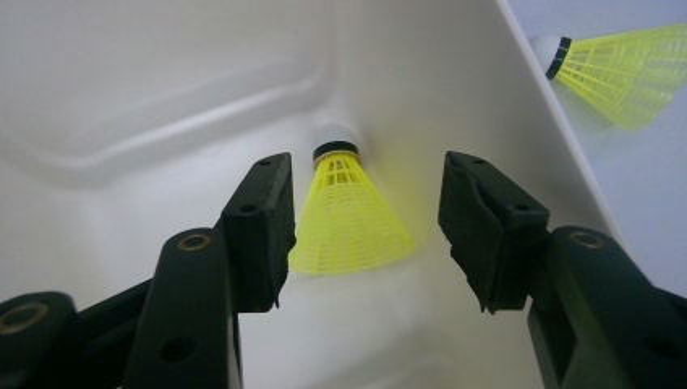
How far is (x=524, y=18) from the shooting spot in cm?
25.3

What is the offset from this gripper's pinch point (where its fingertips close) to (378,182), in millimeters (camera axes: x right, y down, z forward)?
(15, -2, 93)

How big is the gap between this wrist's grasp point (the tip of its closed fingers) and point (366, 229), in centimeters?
6.9

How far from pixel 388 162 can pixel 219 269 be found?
0.445 feet

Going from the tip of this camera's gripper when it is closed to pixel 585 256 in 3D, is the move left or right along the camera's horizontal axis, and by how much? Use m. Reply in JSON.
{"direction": "right", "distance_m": 0.043}

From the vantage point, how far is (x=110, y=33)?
0.529ft

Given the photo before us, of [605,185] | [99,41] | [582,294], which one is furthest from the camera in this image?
[605,185]

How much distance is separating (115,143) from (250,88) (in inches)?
3.32

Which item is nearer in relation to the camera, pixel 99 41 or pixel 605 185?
pixel 99 41

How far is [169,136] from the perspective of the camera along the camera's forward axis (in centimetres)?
20.9

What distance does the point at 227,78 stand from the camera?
0.212 metres

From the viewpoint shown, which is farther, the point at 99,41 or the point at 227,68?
the point at 227,68

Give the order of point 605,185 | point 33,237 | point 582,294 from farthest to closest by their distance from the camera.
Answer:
point 605,185 > point 33,237 > point 582,294

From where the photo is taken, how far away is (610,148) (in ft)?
0.805

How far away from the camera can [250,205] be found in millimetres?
81

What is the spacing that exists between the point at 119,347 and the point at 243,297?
0.084 feet

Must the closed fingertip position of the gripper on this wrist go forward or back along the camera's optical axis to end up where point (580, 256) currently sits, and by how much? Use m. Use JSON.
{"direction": "back", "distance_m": 0.039}

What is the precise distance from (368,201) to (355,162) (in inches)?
0.98

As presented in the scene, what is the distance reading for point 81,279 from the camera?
196 mm

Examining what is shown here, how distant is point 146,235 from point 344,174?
4.74 inches

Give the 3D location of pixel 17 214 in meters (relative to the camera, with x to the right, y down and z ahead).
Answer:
(-0.184, 0.011, 0.197)

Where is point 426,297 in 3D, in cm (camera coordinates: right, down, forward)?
(4.9, 6.1, 20.8)

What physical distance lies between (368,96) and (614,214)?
194 mm

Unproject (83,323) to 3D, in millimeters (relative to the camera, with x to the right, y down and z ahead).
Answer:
(-47, 23, 63)

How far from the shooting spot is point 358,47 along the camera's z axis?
0.540 ft

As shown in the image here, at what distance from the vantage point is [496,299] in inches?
3.26

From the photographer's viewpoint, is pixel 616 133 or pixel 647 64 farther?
pixel 616 133
